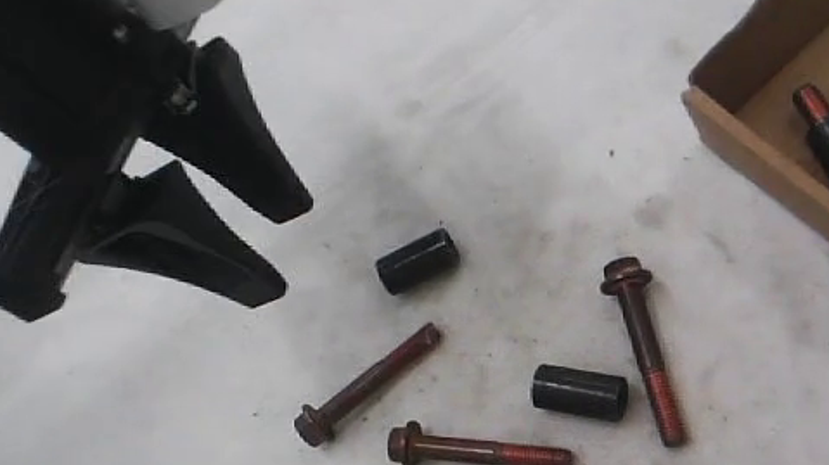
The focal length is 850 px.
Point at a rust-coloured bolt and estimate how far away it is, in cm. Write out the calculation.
Location: (625, 277)
Edges: (621, 258), (659, 433)
Size in pixels = √((659 − 621)² + (433 − 258)²) = 179 px
Actual size ≈ 6.8 cm
Distance = focal length × actual size ÷ size in pixels = 850 × 6.8 ÷ 179 = 32.3 cm
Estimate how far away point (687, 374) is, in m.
0.32
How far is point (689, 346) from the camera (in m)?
0.32
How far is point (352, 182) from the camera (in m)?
0.41
